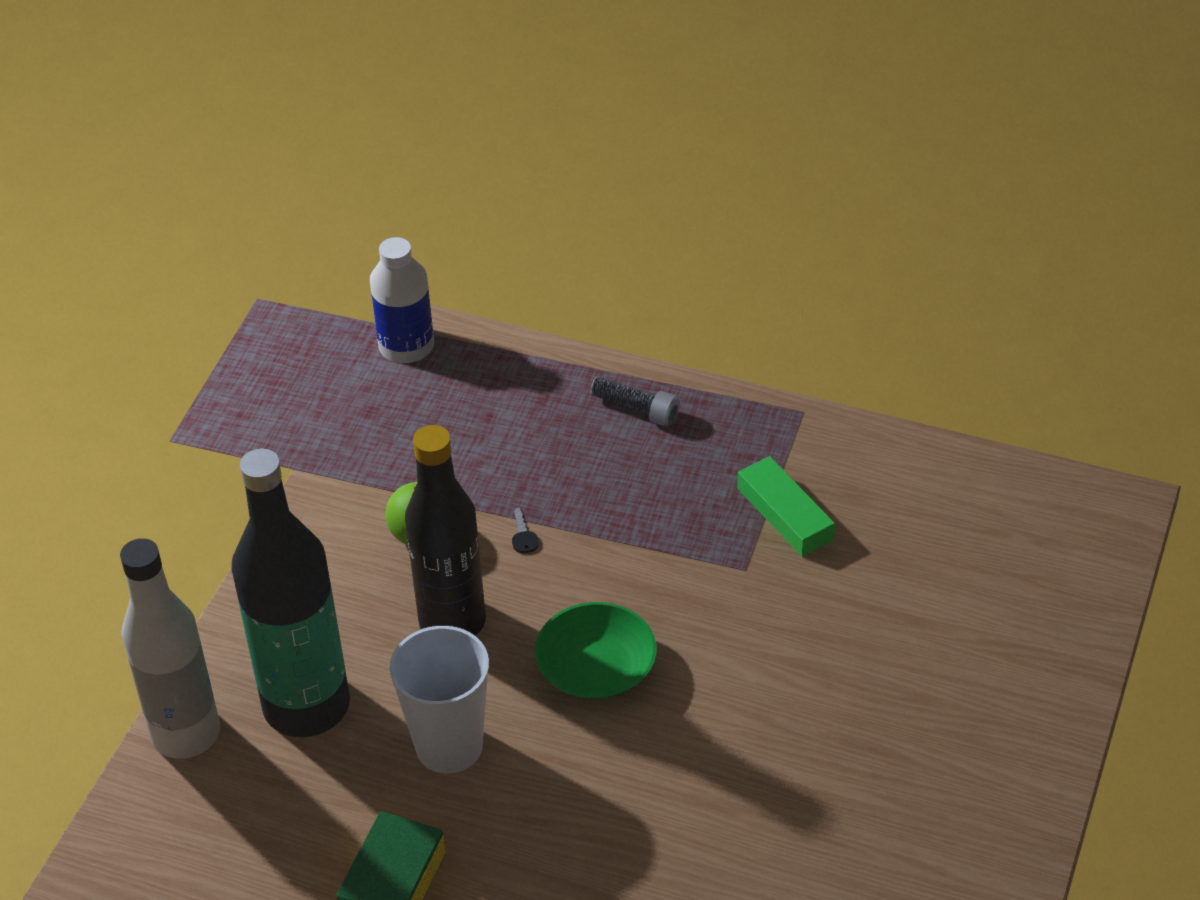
Which is nearer in depth, the surface at (415,663) or the bottle located at (401,304)?
The surface at (415,663).
Find the distance between the bolt located at (638,400) and the camera.
Around 2.23 m.
What's the z-distance of the block located at (786,506) from the camera?
Around 2.13 m.
Determine the distance from the surface at (107,694) to the bottle located at (401,304).
Around 1.19 m.
